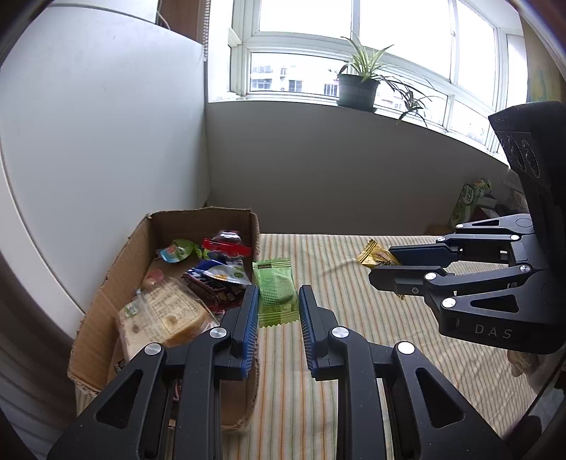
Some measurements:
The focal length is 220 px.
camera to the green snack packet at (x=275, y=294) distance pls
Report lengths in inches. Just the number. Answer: 4.6
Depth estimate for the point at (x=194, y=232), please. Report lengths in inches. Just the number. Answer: 11.9
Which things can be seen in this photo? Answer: There is an open box of packets, a striped cloth, black robot arms, a potted plant and windows.
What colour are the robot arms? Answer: The robot arms are black.
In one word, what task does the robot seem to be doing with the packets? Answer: Packing
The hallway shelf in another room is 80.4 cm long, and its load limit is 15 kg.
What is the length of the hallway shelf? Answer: 80.4 cm
